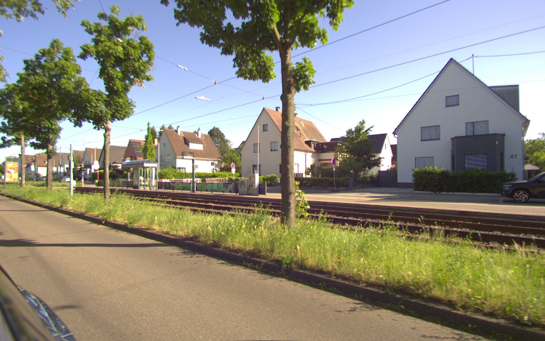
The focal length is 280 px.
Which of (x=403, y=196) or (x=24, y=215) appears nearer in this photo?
(x=24, y=215)

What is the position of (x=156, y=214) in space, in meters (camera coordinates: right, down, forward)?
(-3.74, 1.47, 9.50)

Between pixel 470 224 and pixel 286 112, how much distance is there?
7306 mm

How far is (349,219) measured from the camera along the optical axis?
400 inches

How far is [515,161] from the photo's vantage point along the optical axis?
22.4 meters

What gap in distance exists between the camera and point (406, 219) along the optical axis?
9.23m

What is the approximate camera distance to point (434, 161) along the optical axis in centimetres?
2609

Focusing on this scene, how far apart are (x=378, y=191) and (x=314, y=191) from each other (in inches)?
232

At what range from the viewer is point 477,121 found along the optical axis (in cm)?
2411

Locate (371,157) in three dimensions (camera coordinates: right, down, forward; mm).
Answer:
(11522, -1306, 31762)

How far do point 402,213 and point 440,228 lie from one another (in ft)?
8.27

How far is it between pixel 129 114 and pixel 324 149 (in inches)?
1322

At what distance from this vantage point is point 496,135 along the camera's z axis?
22.2 meters

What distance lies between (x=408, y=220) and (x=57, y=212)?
14.0 meters

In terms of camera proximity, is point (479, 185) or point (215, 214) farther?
point (479, 185)

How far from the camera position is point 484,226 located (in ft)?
26.0

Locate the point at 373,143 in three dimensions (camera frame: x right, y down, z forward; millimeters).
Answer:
(12307, -2957, 33201)

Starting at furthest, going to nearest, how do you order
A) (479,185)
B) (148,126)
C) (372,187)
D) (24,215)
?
(148,126)
(372,187)
(479,185)
(24,215)

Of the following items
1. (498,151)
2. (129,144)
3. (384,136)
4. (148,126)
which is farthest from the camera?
(129,144)

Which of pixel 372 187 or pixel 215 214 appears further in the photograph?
pixel 372 187

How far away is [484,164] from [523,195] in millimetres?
8965

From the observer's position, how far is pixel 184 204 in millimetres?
16761

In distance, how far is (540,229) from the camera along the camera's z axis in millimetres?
8192
